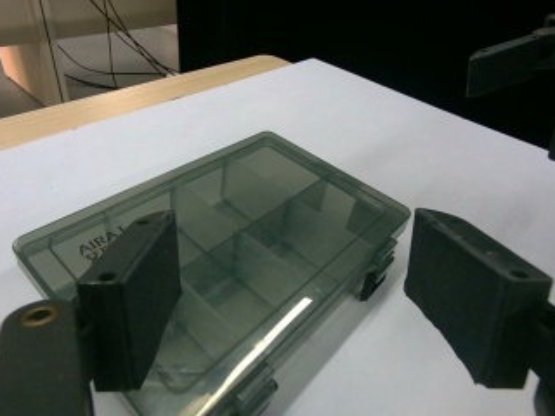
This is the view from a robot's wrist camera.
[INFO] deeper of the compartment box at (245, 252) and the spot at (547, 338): the compartment box at (245, 252)
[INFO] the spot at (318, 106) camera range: 18.7 in
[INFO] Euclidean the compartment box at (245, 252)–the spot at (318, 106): 11.9 in
